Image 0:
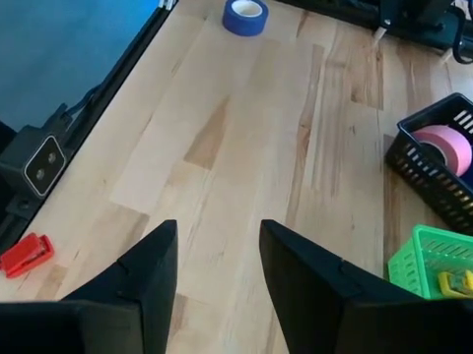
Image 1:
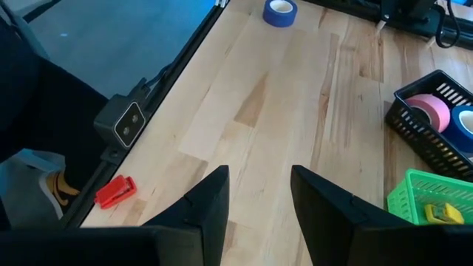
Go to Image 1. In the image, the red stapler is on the left.
